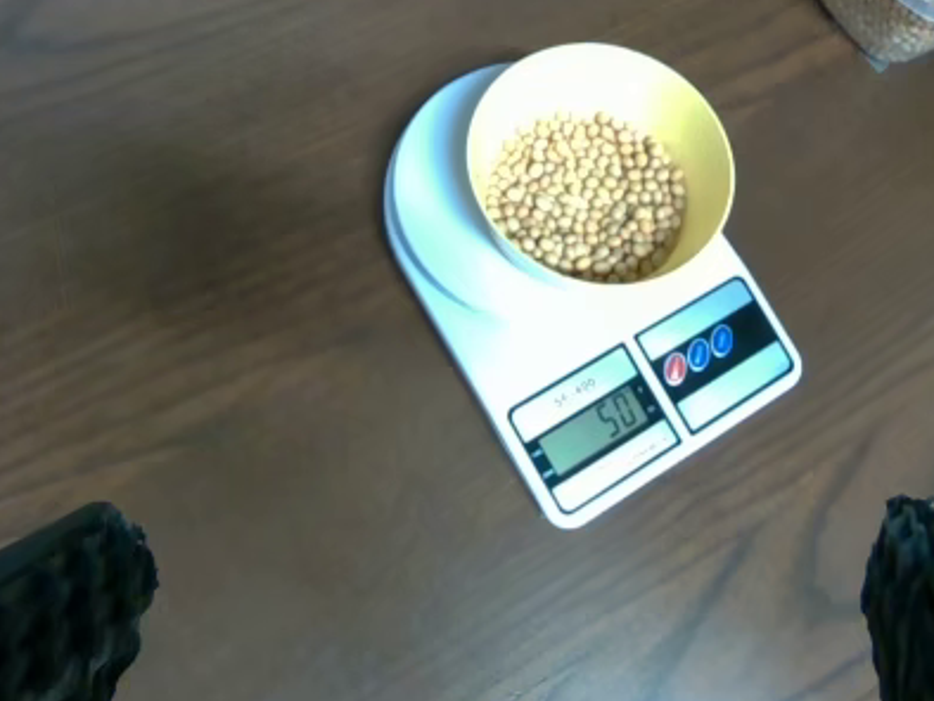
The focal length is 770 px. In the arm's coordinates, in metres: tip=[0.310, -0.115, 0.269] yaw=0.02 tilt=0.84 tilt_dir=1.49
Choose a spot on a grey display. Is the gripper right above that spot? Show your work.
Grey display: at (598, 425)
Going straight down, the gripper lands at: (443, 578)
Gap right in the image ~ 0.070 m
Gap up in the image ~ 0.069 m
Image right, in the arm's axes = (cos(yaw), sin(yaw)) = (cos(0.02), sin(0.02)) = (1.000, 0.020)
Image up, in the arm's axes = (-sin(yaw), cos(yaw)) = (-0.020, 1.000)
Move = gap right * image right + gap up * image up = 0.070 * (1.000, 0.020) + 0.069 * (-0.020, 1.000) = (0.069, 0.070) m
New position = tip + move = (0.310, -0.115) + (0.069, 0.070) = (0.379, -0.045) m
Distance to move = sqrt(0.069**2 + 0.070**2) = 0.098 m
Lined up (within 0.02 m)? 0.098 >= 0.02, so no
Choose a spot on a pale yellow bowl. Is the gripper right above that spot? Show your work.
Pale yellow bowl: at (693, 124)
Going straight down, the gripper lands at: (443, 578)
Gap right in the image ~ 0.107 m
Gap up in the image ~ 0.200 m
Image right, in the arm's axes = (cos(yaw), sin(yaw)) = (cos(0.02), sin(0.02)) = (1.000, 0.020)
Image up, in the arm's axes = (-sin(yaw), cos(yaw)) = (-0.020, 1.000)
Move = gap right * image right + gap up * image up = 0.107 * (1.000, 0.020) + 0.200 * (-0.020, 1.000) = (0.103, 0.202) m
New position = tip + move = (0.310, -0.115) + (0.103, 0.202) = (0.413, 0.087) m
Distance to move = sqrt(0.103**2 + 0.202**2) = 0.227 m
Lined up (within 0.02 m)? 0.227 >= 0.02, so no
